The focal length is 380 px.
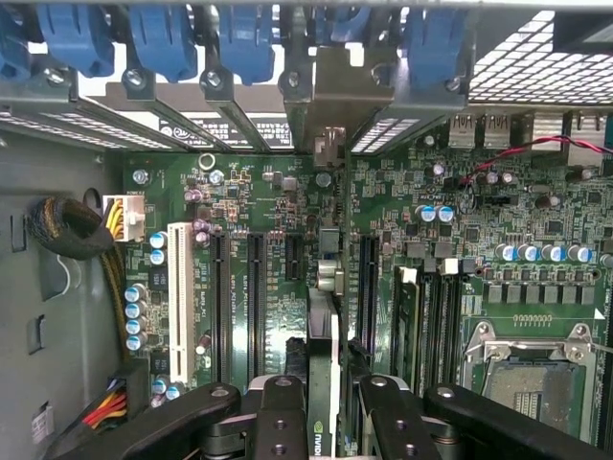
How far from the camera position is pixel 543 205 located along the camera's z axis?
0.204 m

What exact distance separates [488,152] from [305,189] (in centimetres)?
10.1

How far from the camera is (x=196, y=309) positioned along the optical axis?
0.212 meters

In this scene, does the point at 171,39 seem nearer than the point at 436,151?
Yes

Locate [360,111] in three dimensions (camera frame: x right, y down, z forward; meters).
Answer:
(0.016, -0.036, 0.109)

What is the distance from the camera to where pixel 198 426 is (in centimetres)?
8.6

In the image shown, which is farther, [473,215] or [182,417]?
[473,215]

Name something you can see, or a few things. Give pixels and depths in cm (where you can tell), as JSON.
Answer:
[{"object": "gpu", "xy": [325, 330]}, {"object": "motherboard", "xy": [249, 220], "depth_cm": 20.9}]

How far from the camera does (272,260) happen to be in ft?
0.689

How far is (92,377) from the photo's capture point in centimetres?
19.3

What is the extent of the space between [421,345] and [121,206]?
17.7 centimetres

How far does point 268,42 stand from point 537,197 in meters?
0.185

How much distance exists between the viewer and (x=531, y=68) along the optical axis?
12.3 cm

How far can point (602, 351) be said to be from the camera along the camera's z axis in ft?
0.704

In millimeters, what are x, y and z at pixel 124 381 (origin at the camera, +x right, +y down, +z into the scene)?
(-94, 77, 194)

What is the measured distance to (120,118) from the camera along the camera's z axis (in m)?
0.122

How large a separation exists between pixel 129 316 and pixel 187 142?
102 mm

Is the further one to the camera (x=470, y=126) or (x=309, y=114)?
(x=470, y=126)
